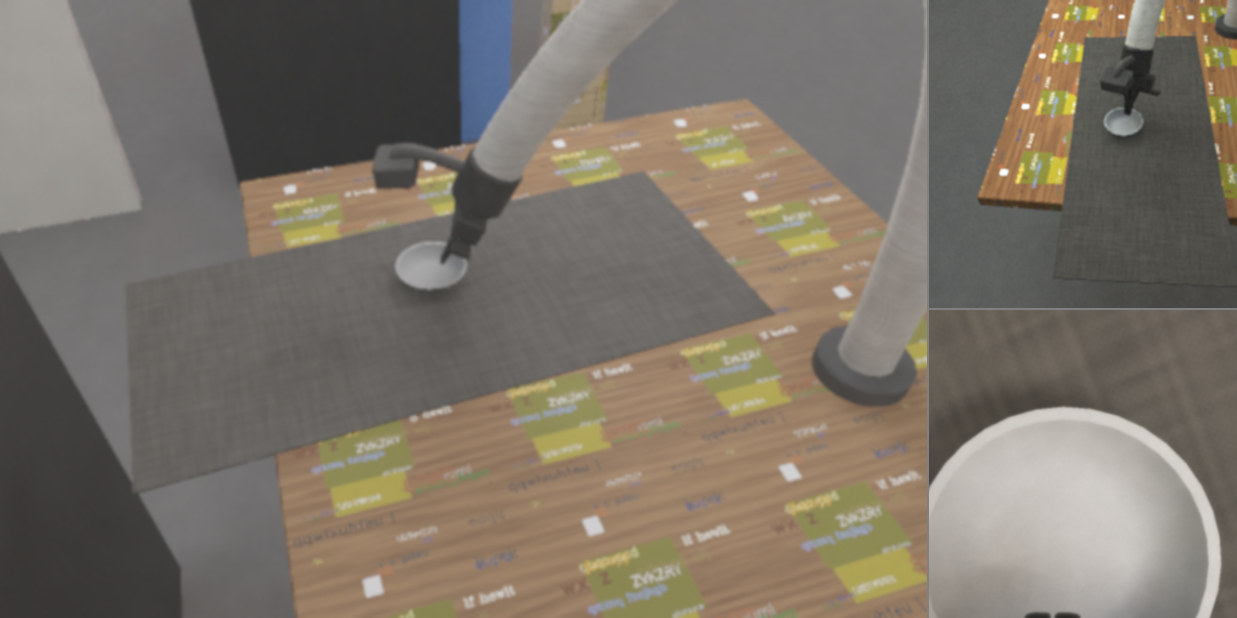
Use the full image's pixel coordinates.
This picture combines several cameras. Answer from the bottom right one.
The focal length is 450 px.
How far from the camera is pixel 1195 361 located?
132 mm

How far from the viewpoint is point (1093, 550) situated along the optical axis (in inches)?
5.04

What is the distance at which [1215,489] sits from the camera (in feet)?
0.44

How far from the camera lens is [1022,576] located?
5.02 inches

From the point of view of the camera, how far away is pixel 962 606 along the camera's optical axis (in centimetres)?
12.0

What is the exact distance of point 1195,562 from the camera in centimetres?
11.8

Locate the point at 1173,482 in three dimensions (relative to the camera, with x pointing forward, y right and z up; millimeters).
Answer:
(116, 23, -5)

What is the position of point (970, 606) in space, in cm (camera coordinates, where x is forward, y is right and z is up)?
(12.1, -3.1, -4.0)

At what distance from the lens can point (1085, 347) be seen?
0.13 m

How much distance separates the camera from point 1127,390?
0.431ft

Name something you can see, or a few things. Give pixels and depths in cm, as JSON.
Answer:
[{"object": "bowl", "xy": [1067, 548], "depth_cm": 12.8}]
